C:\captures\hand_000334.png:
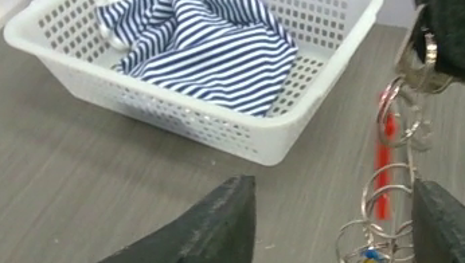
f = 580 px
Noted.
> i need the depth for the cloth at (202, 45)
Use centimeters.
68.3
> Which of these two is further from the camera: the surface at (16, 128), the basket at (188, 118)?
surface at (16, 128)
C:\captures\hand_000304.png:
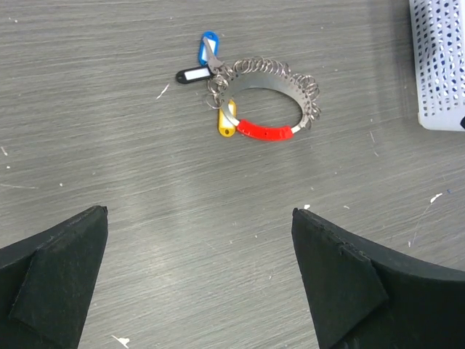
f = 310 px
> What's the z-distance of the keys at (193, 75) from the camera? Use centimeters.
38.2
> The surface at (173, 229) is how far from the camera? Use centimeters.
36.8
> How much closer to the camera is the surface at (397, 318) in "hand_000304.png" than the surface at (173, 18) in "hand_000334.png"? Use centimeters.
65.1
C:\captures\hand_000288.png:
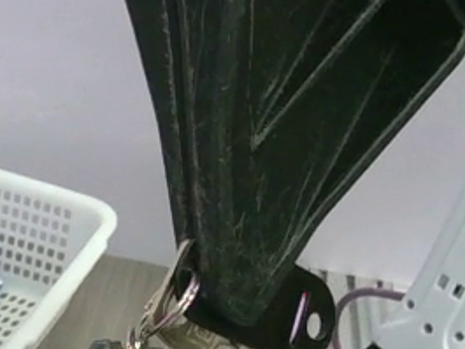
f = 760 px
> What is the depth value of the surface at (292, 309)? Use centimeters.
17.1
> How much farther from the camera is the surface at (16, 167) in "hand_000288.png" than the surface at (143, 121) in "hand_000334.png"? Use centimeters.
12.4
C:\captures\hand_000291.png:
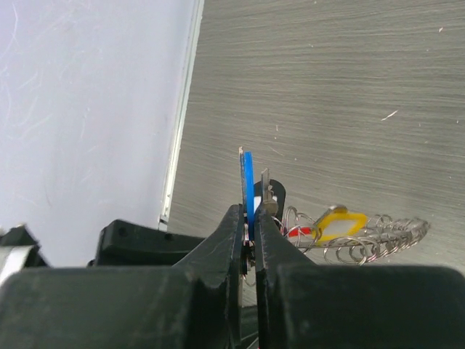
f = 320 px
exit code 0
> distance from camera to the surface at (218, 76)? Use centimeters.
64.3
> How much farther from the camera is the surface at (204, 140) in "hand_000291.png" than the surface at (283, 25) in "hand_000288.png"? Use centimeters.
50.6
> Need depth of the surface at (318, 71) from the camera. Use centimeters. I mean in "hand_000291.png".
50.0
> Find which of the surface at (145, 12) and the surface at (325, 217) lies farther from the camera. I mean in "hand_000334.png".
surface at (145, 12)
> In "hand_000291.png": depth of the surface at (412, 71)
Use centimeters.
40.9
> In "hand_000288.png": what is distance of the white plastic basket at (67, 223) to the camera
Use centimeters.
67.9
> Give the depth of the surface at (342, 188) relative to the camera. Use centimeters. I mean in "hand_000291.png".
46.7
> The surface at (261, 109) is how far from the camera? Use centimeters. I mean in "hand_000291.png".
56.9
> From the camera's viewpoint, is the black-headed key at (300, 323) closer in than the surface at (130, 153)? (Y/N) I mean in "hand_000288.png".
Y
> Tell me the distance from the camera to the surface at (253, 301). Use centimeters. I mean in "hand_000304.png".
39.8
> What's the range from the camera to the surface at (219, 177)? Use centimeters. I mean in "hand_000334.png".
61.1
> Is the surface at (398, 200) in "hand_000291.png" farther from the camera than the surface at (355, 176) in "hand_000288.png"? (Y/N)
Y
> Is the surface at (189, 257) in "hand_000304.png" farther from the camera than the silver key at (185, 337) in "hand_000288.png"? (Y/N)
Y
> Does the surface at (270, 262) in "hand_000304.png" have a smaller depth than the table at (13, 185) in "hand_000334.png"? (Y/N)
Y
